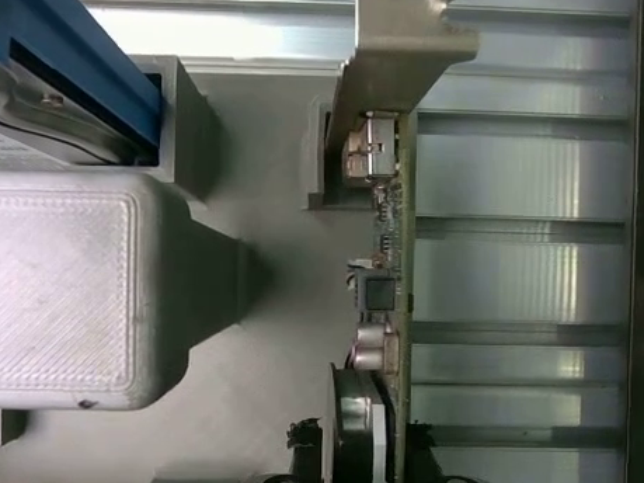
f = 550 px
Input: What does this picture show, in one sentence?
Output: A close overhead view shows an upright circuit board with a metal bracket on a grey surface, with a pale grey block and a blue object to the left and ridged shiny metal to the right.
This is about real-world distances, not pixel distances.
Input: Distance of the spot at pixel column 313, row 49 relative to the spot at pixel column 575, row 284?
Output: About 13.5 cm
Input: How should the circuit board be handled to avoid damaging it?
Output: Hold it by its edges or metal bracket and avoid touching the electronic components.
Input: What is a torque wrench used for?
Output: It is used to tighten a bolt or nut to a specific torque.
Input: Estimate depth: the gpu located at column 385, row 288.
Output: About 13.7 cm
